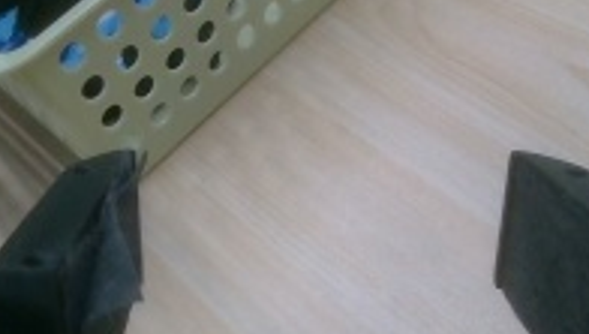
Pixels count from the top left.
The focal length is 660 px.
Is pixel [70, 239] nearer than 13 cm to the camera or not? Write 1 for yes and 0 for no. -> 1
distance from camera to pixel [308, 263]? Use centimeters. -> 21.7 cm
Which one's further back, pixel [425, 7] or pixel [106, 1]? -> pixel [425, 7]
